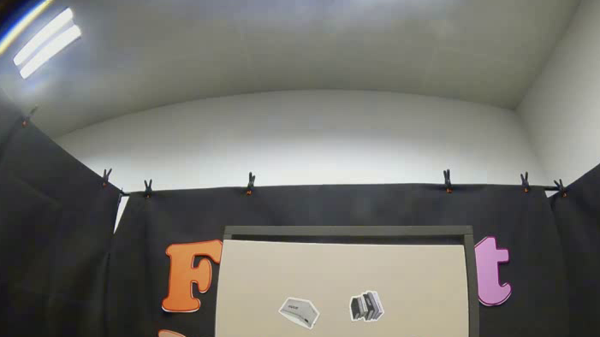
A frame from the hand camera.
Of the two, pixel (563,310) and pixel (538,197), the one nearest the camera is pixel (563,310).
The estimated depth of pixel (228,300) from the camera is 34.1 centimeters.
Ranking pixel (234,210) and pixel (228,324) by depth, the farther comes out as pixel (234,210).
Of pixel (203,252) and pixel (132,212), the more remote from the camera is pixel (132,212).
